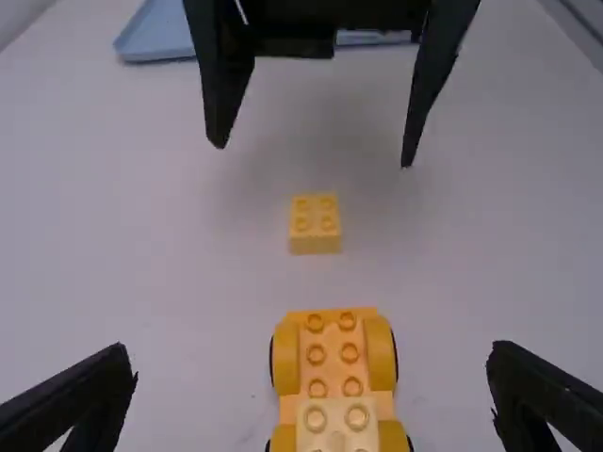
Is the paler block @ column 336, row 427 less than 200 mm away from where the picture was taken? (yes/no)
yes

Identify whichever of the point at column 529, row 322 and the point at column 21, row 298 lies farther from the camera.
point at column 21, row 298

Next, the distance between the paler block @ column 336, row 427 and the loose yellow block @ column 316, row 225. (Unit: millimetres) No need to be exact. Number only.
117

